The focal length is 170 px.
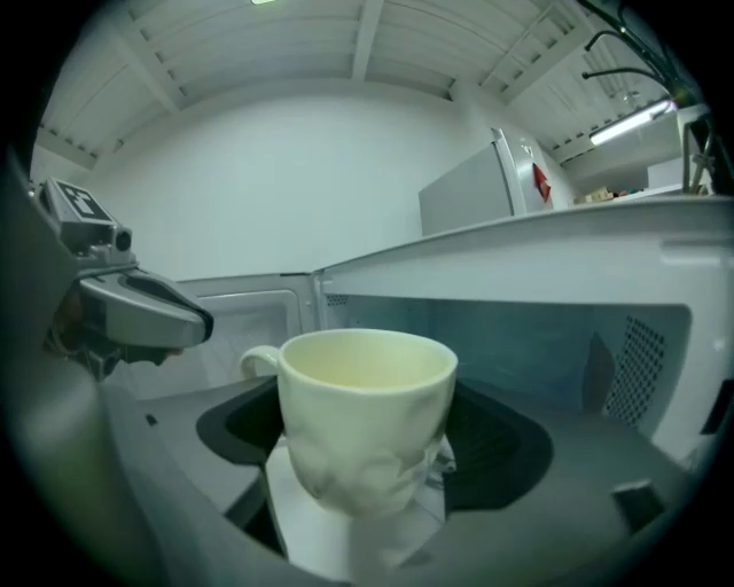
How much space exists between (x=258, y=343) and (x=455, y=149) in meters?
1.638

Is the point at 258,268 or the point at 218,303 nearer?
the point at 218,303

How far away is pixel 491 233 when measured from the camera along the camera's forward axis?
6.1 cm

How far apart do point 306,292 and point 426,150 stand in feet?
4.372

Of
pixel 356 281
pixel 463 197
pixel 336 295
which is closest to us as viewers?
pixel 356 281

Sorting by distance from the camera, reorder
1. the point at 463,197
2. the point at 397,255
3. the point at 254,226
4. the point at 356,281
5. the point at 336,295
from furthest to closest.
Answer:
the point at 254,226
the point at 463,197
the point at 336,295
the point at 356,281
the point at 397,255

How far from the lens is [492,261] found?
2.47 inches

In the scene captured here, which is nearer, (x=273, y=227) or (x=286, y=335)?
(x=286, y=335)

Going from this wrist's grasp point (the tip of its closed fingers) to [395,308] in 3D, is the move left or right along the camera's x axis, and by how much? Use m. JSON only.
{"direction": "right", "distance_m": 0.060}

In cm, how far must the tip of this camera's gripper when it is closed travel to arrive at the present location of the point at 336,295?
13.8

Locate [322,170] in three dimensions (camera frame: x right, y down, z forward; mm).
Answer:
(-251, -693, 867)

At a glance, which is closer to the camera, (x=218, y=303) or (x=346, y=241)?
(x=218, y=303)

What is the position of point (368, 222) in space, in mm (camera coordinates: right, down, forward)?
(13, -372, 920)

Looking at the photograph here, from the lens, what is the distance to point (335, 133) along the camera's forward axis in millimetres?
869

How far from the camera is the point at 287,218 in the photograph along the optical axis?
843mm

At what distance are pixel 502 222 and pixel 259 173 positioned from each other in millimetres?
1200

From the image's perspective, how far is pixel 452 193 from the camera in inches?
26.16

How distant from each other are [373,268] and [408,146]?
1298mm

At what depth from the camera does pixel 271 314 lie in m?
0.199

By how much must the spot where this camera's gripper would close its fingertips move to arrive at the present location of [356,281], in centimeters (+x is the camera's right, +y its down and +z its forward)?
(-0.2, -6.1, 4.6)

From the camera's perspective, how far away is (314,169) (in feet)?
2.815

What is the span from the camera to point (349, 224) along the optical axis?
0.901 m

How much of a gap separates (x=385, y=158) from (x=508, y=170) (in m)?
0.758

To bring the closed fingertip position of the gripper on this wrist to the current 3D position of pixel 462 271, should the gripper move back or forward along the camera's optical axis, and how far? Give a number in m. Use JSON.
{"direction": "back", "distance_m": 0.032}

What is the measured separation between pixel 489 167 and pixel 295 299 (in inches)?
29.73

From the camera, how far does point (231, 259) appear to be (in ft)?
2.599

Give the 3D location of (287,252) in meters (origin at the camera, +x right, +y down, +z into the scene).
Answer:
(-0.413, -0.196, 0.849)
